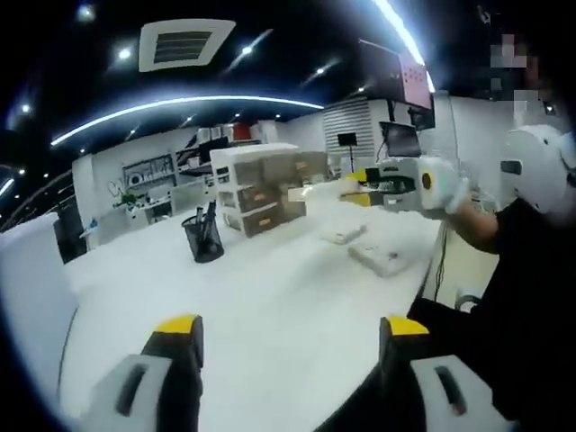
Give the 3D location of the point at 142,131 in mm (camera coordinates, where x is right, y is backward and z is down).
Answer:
(-3922, -3332, -2553)

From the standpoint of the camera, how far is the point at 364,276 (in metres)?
0.294

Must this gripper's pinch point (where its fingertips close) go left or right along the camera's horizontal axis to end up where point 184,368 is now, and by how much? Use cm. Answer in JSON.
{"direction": "left", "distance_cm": 4.4}

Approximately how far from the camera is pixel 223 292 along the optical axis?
0.301 meters

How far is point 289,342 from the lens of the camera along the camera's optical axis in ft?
0.643

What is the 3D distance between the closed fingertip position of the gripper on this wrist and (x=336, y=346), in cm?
11.2

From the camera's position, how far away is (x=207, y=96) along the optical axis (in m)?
2.861

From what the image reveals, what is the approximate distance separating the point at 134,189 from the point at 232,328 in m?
5.330

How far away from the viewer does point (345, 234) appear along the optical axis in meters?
0.427

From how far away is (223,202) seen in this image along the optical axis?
0.549 m

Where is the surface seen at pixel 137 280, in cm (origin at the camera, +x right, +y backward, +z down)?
(-38.9, -34.7, 12.9)

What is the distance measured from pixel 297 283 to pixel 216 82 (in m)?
3.887

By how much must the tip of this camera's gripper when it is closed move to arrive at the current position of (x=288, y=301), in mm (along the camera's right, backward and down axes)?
(-2, -144, 57)

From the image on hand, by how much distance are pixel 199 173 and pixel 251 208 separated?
4.933m

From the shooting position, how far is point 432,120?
1.186 meters

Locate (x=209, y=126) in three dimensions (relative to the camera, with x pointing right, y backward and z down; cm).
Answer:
(-250.5, -476.1, -310.9)

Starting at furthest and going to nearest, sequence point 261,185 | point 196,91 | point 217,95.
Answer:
point 217,95 → point 196,91 → point 261,185

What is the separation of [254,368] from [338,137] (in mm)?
5541

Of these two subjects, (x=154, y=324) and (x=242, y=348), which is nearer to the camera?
(x=242, y=348)

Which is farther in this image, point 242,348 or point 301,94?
point 301,94

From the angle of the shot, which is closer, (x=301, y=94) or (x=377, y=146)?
(x=301, y=94)

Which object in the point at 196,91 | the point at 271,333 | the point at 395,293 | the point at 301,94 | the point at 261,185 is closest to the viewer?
the point at 271,333

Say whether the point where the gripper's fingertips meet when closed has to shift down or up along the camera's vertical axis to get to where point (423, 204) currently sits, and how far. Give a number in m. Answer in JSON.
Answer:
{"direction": "up", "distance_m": 0.086}

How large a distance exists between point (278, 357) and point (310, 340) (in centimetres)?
4.3

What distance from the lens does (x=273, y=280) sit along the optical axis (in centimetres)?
32.2

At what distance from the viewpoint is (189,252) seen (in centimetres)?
47.5

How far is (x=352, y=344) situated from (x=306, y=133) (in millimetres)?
6052
